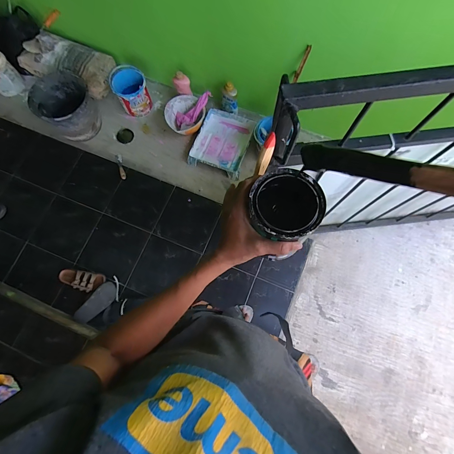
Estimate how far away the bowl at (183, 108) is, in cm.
152.7
